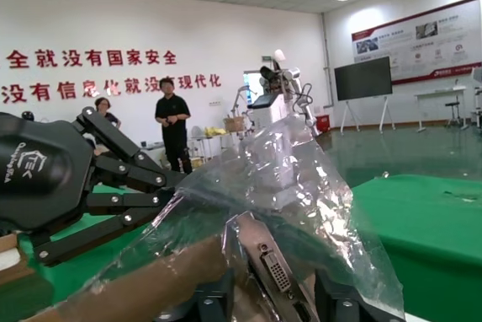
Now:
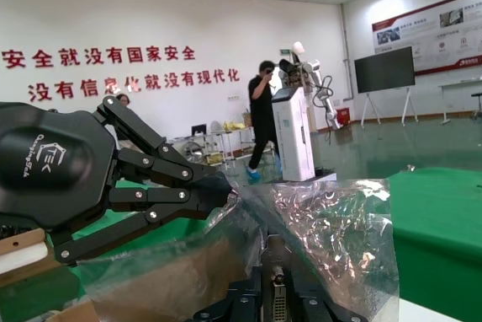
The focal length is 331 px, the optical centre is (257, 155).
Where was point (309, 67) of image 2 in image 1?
[289, 75]
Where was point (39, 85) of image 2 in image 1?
[13, 86]
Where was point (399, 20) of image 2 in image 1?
[378, 31]
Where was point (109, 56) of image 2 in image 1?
[88, 58]
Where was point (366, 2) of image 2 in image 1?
[346, 12]
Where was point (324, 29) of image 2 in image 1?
[305, 38]
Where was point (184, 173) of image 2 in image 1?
[158, 179]
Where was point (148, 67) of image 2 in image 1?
[128, 71]
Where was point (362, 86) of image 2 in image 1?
[341, 94]
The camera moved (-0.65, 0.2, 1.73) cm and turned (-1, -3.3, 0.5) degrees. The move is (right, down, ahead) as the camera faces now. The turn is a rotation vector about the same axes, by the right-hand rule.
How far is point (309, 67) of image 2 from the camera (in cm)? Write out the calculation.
Match in image 1: (289, 75)
Lens distortion: small
Without the rotation = (289, 75) rotated by (1, 3.3, -0.5) degrees = (308, 68)
Parallax in x = 308 − 309 = -1 px, too small to triangulate
Depth by eye ≈ 318.9 cm
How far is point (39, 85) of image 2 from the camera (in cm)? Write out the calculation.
Match in image 1: (13, 86)
Lens distortion: small
Without the rotation = (13, 86) rotated by (1, 3.3, -0.5) degrees = (40, 85)
Parallax in x = 40 − 39 = 1 px, too small to triangulate
Depth by eye ≈ 493.2 cm
